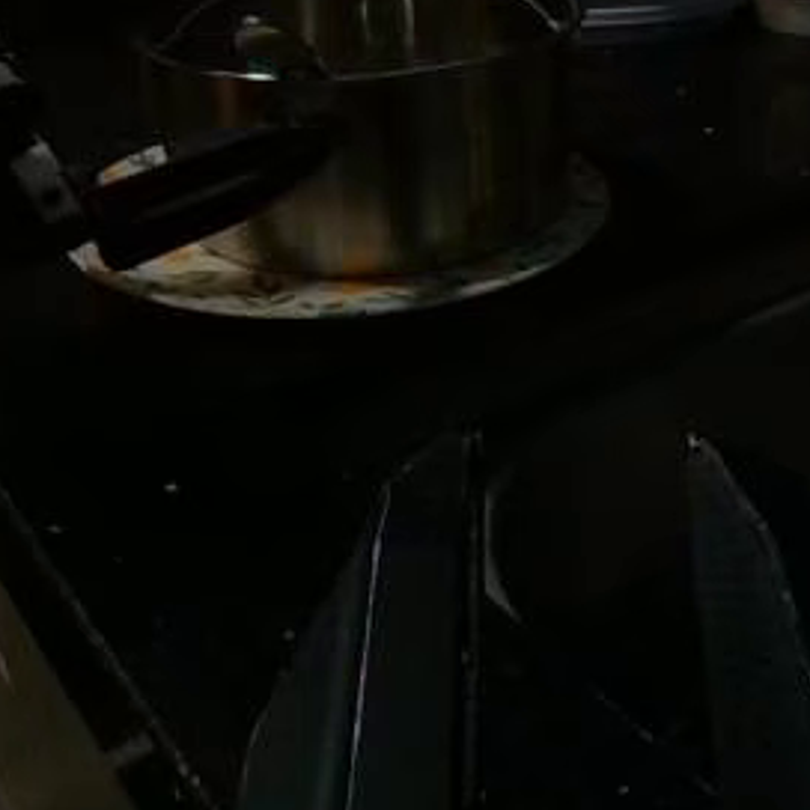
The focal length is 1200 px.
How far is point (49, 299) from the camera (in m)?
0.388
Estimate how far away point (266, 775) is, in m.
0.074
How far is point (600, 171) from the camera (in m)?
0.492
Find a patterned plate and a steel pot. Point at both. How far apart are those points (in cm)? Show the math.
Patterned plate: pixel (198, 281), depth ~ 38.2 cm
Steel pot: pixel (480, 87), depth ~ 37.1 cm
Gap across the image ~ 10.8 cm
Depth gap = 38.2 - 37.1 = 1.1 cm
Straight-line distance = sqrt(gap across the image**2 + depth gap**2) = sqrt(10.8**2 + 1.1**2) = 10.9 cm
